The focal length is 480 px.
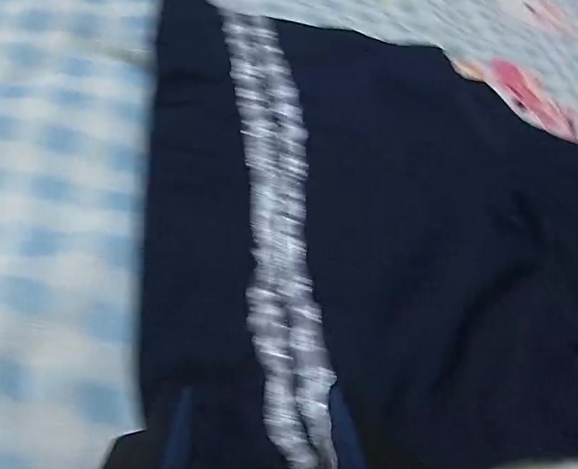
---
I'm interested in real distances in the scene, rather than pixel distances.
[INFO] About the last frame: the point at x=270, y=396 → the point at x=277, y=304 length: 1.4 in
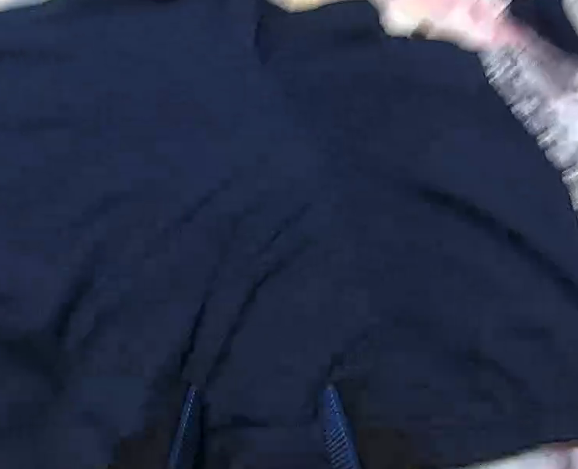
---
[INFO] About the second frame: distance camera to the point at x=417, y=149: 7.8 in
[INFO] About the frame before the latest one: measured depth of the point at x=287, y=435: 5.8 in
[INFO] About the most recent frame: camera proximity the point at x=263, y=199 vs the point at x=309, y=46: the point at x=263, y=199
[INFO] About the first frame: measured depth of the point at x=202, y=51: 9.2 in
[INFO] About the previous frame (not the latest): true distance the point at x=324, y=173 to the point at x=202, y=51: 3.6 in
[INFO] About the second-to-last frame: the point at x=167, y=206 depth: 7.2 in
